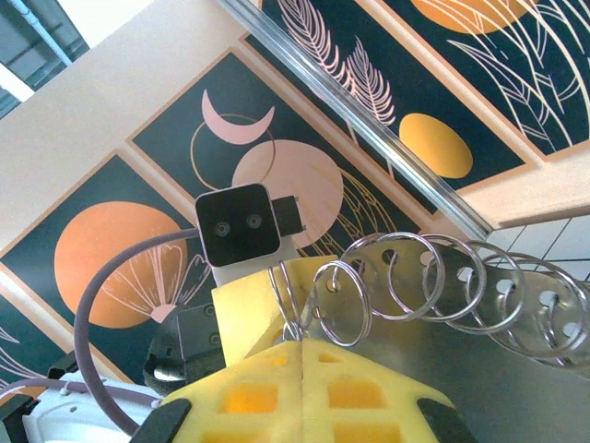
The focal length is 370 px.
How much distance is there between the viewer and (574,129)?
518mm

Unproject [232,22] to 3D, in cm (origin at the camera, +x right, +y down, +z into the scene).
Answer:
(-14.6, -47.6, 85.1)

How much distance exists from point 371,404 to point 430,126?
747 millimetres

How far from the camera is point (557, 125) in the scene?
0.53 m

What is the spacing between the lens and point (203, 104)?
81.7 centimetres

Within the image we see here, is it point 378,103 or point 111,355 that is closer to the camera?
point 111,355

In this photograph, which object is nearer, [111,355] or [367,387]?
[367,387]

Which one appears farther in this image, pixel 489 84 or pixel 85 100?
pixel 85 100

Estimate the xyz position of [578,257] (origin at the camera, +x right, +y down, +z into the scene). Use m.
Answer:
(0.416, 0.046, 0.528)

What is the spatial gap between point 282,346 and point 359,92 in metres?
0.81

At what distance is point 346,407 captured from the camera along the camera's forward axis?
2.73 inches

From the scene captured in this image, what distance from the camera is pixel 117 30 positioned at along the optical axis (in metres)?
0.81

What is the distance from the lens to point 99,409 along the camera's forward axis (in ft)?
1.00

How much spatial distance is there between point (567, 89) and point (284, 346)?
1.904 ft

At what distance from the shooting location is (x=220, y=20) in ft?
2.78

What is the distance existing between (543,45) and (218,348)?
21.23 inches

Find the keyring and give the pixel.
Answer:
[433,271]

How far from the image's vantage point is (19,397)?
322mm
